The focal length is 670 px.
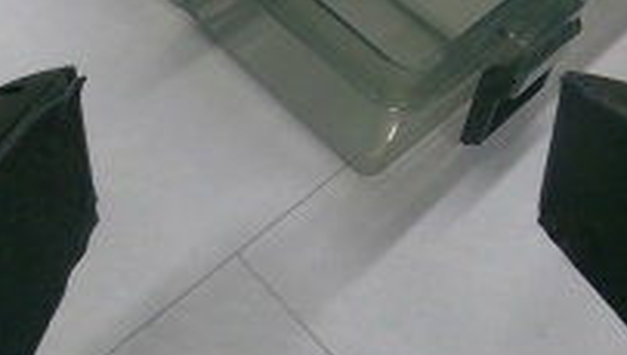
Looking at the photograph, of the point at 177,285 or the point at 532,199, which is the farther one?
the point at 532,199

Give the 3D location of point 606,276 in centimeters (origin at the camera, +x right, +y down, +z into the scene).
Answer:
(3.5, 1.2, 8.3)

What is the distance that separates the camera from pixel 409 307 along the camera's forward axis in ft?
0.46

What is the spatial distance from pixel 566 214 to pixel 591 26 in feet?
0.37

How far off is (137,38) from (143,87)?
0.02 metres

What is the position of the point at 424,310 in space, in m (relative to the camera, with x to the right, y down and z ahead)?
(0.023, 0.027, 0.140)

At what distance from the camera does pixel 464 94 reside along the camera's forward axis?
6.21 inches

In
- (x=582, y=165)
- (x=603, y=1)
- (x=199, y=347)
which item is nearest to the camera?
(x=582, y=165)

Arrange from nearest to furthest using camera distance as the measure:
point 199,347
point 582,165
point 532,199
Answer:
point 582,165 < point 199,347 < point 532,199

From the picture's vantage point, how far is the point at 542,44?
0.14 m

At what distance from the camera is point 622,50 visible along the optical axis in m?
0.18

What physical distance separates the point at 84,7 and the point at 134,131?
1.60 inches

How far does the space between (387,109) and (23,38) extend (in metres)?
0.10

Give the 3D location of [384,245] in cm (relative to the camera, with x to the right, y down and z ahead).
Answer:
(1.5, 1.5, 14.6)

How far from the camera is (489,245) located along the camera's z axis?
149 millimetres

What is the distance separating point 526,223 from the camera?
153 millimetres

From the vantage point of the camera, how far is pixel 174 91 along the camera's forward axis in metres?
0.16

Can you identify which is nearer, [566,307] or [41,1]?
[566,307]

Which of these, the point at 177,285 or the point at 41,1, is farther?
the point at 41,1

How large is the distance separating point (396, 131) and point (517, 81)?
28 mm

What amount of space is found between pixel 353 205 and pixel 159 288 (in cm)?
4.6

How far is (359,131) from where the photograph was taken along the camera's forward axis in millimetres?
141

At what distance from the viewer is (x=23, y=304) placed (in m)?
0.08
